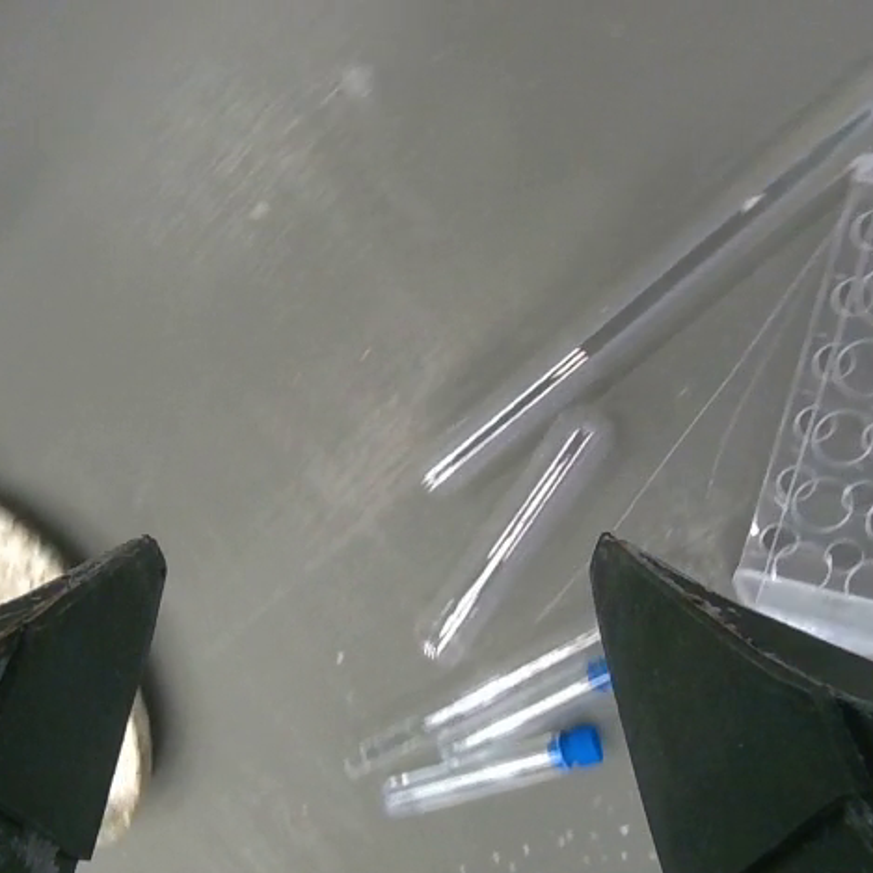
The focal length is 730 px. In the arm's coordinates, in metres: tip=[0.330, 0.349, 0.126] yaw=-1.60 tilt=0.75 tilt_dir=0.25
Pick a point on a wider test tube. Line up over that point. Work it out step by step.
Wider test tube: pixel (577, 442)
Spot straight below the gripper: (460, 462)
Error right in the image ≈ 0.040 m
Error up in the image ≈ 0.008 m
Image right, in the arm's axes = (cos(yaw), sin(yaw)) = (cos(-1.60), sin(-1.60)) = (-0.029, -1.000)
Image up, in the arm's axes = (-sin(yaw), cos(yaw)) = (1.000, -0.029)
Move = error right * image right + error up * image up = 0.040 * (-0.029, -1.000) + 0.008 * (1.000, -0.029) = (0.007, -0.040) m
Goal = tip + move = (0.330, 0.349) + (0.007, -0.040) = (0.337, 0.309) m
Length of the move = sqrt(0.007^2 + (-0.040)^2) = 0.041 m
Lined up before moving (within 0.02 m)? 0.041 >= 0.02, so no
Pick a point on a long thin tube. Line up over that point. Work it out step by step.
Long thin tube: pixel (773, 196)
Spot straight below the gripper: (460, 462)
Error right in the image ≈ 0.093 m
Error up in the image ≈ 0.085 m
Image right, in the arm's axes = (cos(yaw), sin(yaw)) = (cos(-1.60), sin(-1.60)) = (-0.029, -1.000)
Image up, in the arm's axes = (-sin(yaw), cos(yaw)) = (1.000, -0.029)
Move = error right * image right + error up * image up = 0.093 * (-0.029, -1.000) + 0.085 * (1.000, -0.029) = (0.082, -0.095) m
Goal = tip + move = (0.330, 0.349) + (0.082, -0.095) = (0.412, 0.254) m
Length of the move = sqrt(0.082^2 + (-0.095)^2) = 0.125 m
Lined up before moving (within 0.02 m)? 0.125 >= 0.02, so no
